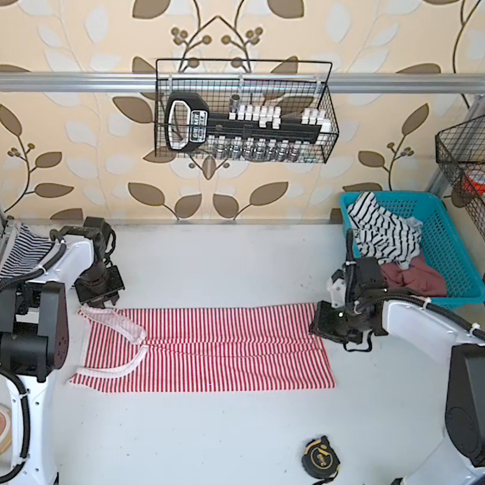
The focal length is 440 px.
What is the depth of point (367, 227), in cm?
113.7
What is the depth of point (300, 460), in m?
0.828
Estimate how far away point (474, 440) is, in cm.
48.3
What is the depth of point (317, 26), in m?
0.865
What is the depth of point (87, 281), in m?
0.890
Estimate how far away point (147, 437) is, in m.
0.860
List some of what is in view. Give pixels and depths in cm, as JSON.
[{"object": "black white tool rack", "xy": [242, 131], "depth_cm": 85.7}]
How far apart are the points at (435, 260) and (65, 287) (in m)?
0.930
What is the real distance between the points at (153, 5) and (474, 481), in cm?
91.9
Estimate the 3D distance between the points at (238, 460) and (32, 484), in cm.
38.2
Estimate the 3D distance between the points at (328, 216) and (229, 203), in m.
0.293
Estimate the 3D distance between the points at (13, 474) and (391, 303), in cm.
62.3
